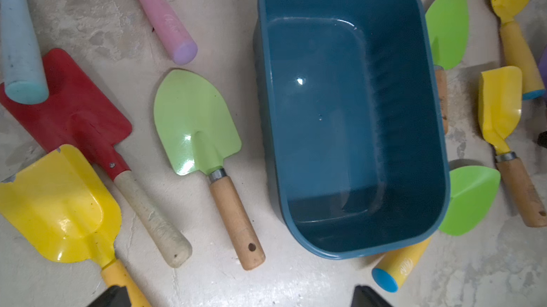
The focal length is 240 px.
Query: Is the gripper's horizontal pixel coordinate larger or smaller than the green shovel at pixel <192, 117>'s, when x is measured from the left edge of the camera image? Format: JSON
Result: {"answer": "larger"}
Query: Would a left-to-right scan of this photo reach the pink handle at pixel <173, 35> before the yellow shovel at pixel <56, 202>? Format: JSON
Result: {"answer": "no"}
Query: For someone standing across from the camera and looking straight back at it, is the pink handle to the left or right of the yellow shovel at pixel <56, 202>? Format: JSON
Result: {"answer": "left"}
